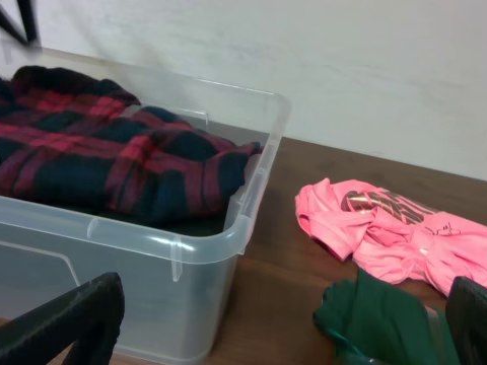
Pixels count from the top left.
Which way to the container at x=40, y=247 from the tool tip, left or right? Relative to my fingers, the container at x=40, y=247 is on my left.
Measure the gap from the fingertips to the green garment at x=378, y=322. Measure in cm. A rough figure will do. Measured at the fingertips, my distance to the green garment at x=378, y=322 is 17 cm.
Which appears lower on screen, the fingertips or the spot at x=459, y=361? In the photo, the spot at x=459, y=361 appears lower than the fingertips.
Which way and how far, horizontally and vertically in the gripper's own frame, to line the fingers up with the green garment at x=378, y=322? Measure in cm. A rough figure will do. Aligning the claw with the green garment at x=378, y=322 in gripper coordinates takes 7 cm right and 12 cm down.
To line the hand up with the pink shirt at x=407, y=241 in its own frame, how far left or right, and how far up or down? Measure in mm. In the gripper's own frame, pointing the fingers straight at the pink shirt at x=407, y=241 calls for a shift of 127 mm right and 129 mm down.
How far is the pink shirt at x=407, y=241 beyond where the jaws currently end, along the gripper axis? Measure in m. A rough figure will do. Only counting the approach direction, the pink shirt at x=407, y=241 is forward of the fingertip plane by 0.22 m.
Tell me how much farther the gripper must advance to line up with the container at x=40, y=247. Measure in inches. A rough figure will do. Projected onto the approach axis, the distance from the fingertips to the container at x=40, y=247 comes to 3 in.
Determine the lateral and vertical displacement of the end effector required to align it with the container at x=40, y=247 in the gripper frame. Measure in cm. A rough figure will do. The in-plane displacement from the gripper axis to the container at x=40, y=247 amounts to 14 cm left and 4 cm down.
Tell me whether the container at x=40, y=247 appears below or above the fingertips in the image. The container at x=40, y=247 appears above the fingertips in the image.
